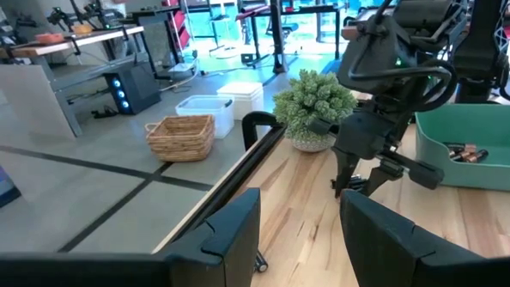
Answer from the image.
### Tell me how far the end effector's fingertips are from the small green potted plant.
37.3 centimeters.

